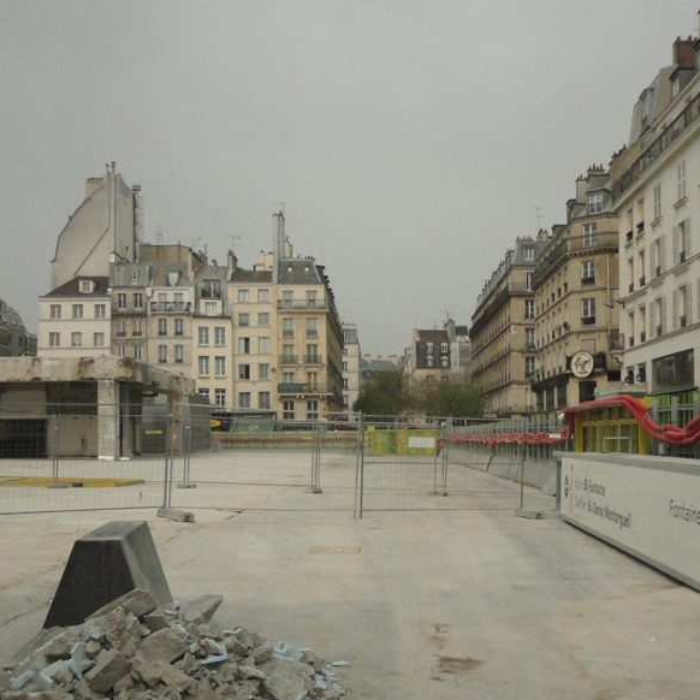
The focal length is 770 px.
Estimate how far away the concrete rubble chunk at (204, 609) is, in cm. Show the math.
Endpoints: (180, 614), (221, 602)
Actual size ≈ 33.1 cm
Apparent size = √((221 − 180)² + (614 − 602)²) = 43 px
Distance from the camera = focal length × actual size ÷ apparent size = 770 × 33.1 ÷ 43 = 592.7 cm
